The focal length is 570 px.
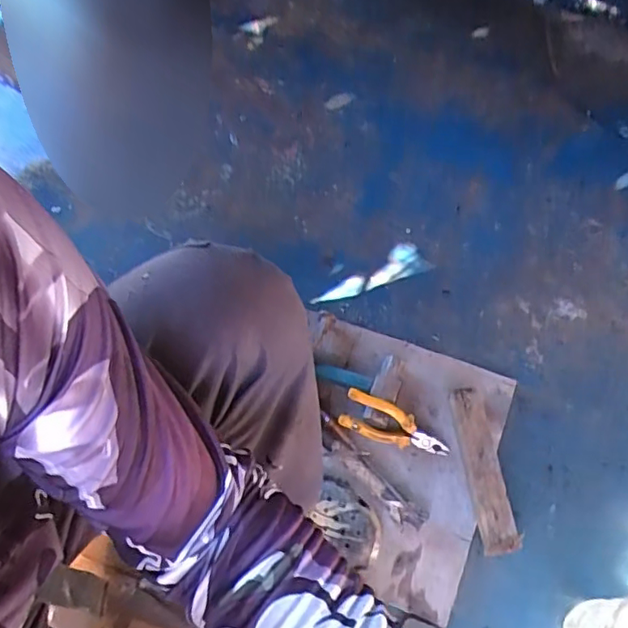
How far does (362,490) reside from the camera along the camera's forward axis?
2.583ft

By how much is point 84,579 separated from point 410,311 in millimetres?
616

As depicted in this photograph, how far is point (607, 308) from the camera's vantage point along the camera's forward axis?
3.039 ft

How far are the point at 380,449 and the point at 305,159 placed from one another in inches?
23.20

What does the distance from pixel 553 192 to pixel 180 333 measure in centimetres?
86.7

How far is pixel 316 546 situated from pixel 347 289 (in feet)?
2.130

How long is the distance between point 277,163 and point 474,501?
0.715 m

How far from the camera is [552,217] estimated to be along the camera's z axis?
40.29 inches

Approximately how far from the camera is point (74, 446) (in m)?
0.272

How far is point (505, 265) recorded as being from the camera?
0.992 metres

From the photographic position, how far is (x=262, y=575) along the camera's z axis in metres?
0.330

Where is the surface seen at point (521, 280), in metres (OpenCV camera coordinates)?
(0.355, -0.057, 0.968)

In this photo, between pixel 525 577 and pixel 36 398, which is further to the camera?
pixel 525 577

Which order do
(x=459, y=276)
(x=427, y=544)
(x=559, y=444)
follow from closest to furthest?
(x=427, y=544), (x=559, y=444), (x=459, y=276)

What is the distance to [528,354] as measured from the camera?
2.889ft

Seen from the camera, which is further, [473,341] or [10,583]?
[473,341]

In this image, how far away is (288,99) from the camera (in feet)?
3.875

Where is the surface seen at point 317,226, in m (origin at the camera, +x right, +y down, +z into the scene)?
(0.007, -0.170, 1.093)

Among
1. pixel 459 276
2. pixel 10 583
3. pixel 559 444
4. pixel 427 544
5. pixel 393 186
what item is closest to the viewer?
pixel 10 583

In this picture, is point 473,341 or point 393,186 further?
point 393,186

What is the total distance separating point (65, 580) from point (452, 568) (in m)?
0.481

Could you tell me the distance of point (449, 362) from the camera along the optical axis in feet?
2.870

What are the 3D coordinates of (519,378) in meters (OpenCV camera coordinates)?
(0.314, 0.098, 0.863)
